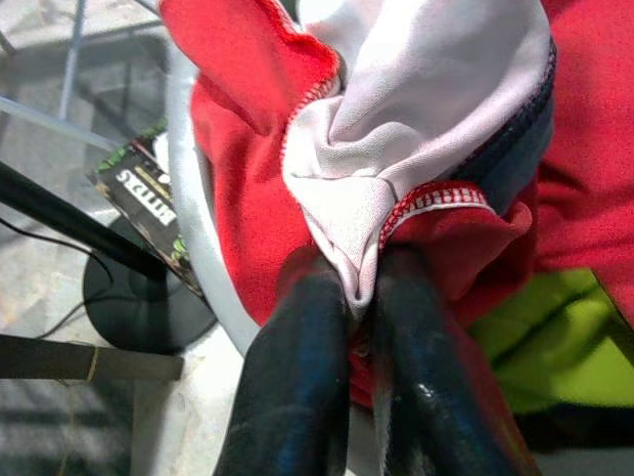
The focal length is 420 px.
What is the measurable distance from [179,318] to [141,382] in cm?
13.3

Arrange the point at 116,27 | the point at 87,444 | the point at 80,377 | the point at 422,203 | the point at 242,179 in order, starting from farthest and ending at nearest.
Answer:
the point at 116,27 → the point at 87,444 → the point at 80,377 → the point at 242,179 → the point at 422,203

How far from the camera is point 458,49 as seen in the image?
0.07m

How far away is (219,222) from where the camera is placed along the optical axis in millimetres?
123

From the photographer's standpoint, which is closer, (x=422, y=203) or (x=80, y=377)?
(x=422, y=203)

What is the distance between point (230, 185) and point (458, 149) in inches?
2.57

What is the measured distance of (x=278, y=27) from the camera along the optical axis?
4.44 inches

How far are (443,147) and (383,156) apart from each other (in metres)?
0.01

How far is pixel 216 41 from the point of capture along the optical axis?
119 mm

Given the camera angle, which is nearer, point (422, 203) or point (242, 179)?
point (422, 203)

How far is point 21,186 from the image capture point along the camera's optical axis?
0.49 meters

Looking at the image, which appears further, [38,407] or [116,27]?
[116,27]

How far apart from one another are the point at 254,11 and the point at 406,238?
0.260 ft

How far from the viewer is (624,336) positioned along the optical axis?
137 mm

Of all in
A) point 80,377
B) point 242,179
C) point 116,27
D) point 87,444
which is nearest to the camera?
point 242,179

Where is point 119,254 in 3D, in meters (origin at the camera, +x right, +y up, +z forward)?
(-0.323, -0.027, 0.676)

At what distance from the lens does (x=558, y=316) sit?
14.5 cm

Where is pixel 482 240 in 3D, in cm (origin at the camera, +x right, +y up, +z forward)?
(3.6, -0.1, 8.8)

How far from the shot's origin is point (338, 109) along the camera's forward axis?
86mm

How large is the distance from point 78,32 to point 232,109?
90.1 cm

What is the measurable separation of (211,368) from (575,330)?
2.283ft

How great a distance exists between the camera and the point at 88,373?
20.93 inches

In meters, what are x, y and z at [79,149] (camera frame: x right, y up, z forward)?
(-0.529, 0.196, 0.921)
